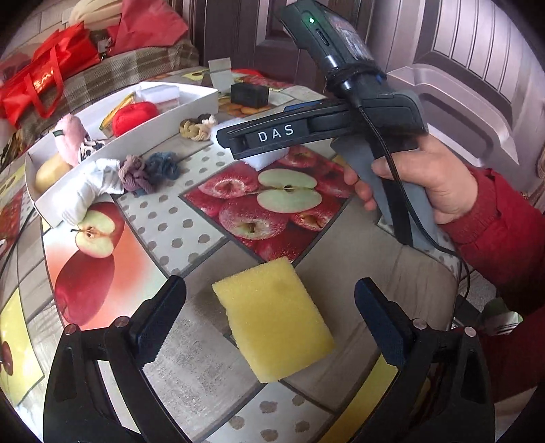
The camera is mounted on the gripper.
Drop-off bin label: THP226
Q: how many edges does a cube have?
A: A cube has 12 edges.
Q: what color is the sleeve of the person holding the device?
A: The sleeve is red.
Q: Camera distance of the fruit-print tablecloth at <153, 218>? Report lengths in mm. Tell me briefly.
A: The camera is 158 millimeters from the fruit-print tablecloth at <153, 218>.
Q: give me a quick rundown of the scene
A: A table with a fruit-print cover has a rectangular block near the gripper and a white tray of small items at the back left. Someone on the right is holding a dark handheld device over the table. There are chairs behind the table.
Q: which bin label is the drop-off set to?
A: The drop-off bin label is THP226.
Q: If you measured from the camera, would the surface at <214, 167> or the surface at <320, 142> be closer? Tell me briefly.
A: The surface at <214, 167>, I think.
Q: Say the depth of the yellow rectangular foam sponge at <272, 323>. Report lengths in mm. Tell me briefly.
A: The camera is 93 millimeters from the yellow rectangular foam sponge at <272, 323>.
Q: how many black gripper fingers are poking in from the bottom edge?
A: There are two black gripper fingers.
